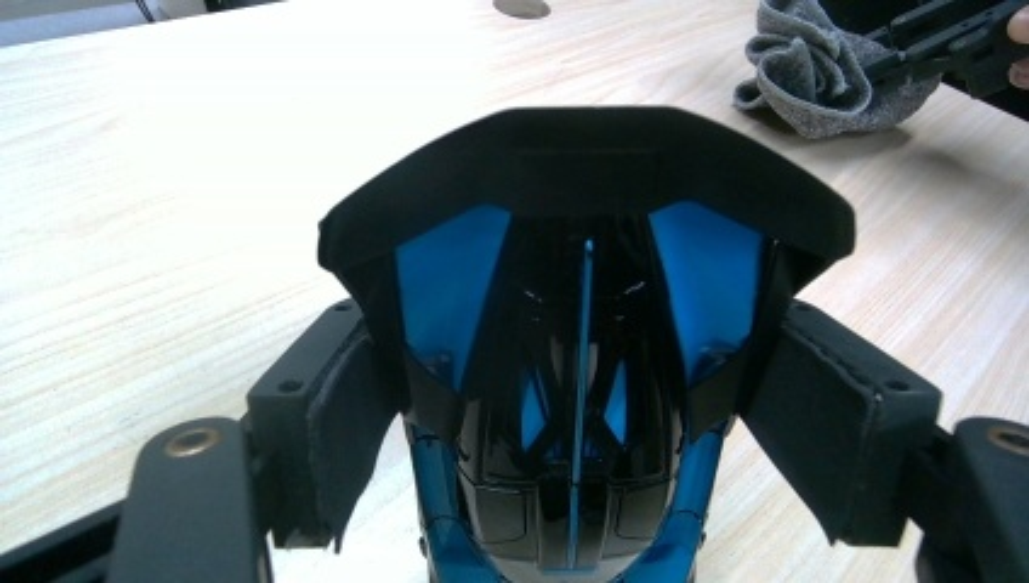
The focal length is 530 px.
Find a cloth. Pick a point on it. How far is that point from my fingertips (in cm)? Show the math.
Where the fingertips would meet: pixel (559, 326), depth ≈ 11.4 cm
Cloth: pixel (809, 83), depth ≈ 33.0 cm
Forward = object depth − fingertip depth = 33.0 − 11.4 = 21.6 cm
Right of the fingertips ≈ 17.6 cm
Down from the fingertips ≈ -13.9 cm
Total distance = √(forward² + right² + down²) = √(21.6² + 17.6² + (-13.9)²) = 31.1 cm
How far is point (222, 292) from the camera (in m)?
0.225
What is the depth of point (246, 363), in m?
0.205
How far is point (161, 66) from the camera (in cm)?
32.7
